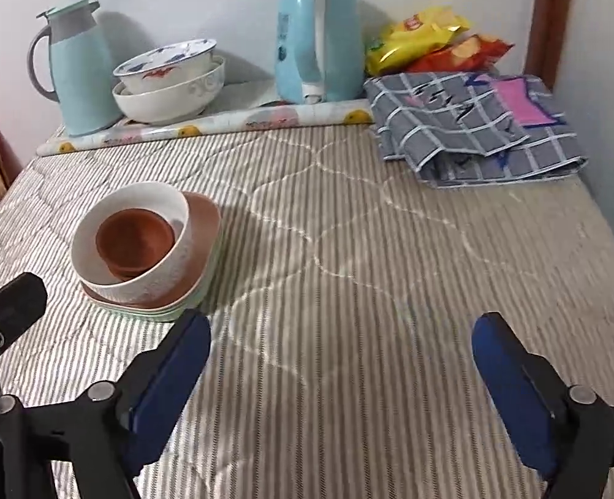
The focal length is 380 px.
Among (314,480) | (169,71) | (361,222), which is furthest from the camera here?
(169,71)

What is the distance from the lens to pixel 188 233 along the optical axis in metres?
0.31

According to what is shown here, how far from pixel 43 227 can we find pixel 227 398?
0.38 metres

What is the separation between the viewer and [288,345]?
0.31 metres

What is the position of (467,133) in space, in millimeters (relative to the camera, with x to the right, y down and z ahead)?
(199, -142, 423)

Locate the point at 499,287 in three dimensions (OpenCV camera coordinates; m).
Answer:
(0.177, 0.039, 0.317)

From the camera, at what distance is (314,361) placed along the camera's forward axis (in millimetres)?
295

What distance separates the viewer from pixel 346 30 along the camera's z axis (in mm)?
473

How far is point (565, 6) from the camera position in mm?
452

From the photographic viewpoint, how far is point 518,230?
0.36 metres

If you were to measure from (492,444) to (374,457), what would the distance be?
0.09m

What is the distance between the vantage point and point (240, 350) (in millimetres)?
306

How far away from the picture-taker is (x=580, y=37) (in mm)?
449

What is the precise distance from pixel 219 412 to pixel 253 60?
598 millimetres

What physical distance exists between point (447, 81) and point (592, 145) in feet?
1.02

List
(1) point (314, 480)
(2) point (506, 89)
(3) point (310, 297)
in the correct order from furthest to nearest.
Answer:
(2) point (506, 89) → (3) point (310, 297) → (1) point (314, 480)

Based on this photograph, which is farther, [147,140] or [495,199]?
[147,140]

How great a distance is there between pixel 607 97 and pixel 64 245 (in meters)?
0.82

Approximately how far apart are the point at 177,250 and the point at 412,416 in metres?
0.22

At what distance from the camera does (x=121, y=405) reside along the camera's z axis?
0.08m

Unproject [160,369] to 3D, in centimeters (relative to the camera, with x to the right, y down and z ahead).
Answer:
(-3.8, 3.2, 9.0)

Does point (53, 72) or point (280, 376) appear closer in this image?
point (280, 376)
